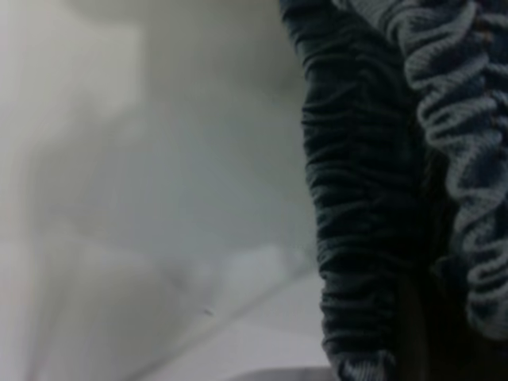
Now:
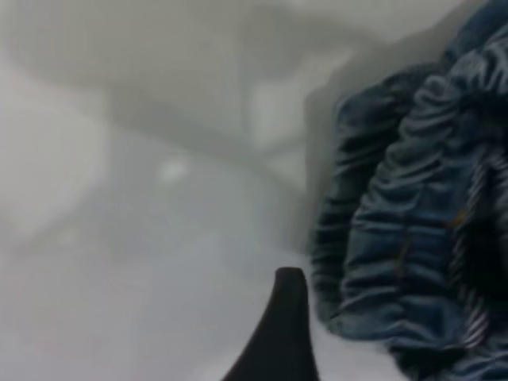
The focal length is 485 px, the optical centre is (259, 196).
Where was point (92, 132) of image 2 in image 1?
out of view
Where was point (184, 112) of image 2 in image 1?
out of view
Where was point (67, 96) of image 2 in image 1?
out of view
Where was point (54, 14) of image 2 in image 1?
out of view
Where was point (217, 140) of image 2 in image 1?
out of view
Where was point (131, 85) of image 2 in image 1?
out of view
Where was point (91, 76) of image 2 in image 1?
out of view
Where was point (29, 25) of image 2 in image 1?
out of view
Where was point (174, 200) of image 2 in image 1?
out of view
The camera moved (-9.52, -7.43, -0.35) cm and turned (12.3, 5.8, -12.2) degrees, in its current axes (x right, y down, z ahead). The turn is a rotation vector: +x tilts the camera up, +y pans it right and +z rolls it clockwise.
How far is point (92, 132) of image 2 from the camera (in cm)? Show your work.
In image 1: out of view, so can't triangulate
Estimated depth ~ 16.5 cm
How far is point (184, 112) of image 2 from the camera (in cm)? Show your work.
In image 1: out of view, so can't triangulate
Estimated depth ~ 17.1 cm
